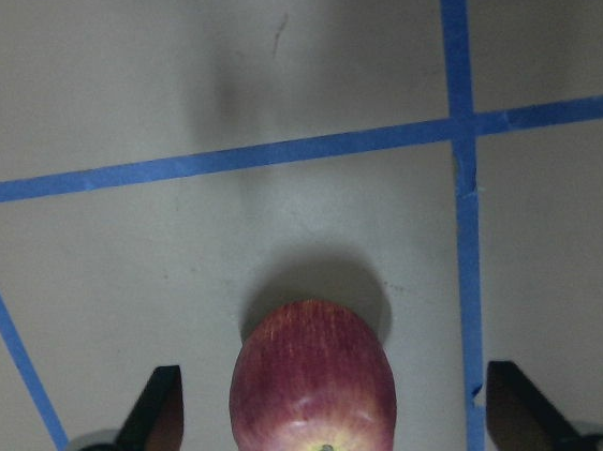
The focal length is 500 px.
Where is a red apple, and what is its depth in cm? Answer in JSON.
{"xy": [312, 389], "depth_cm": 17.1}
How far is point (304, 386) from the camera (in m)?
0.173
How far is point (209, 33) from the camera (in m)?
0.173
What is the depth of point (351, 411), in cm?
16.8
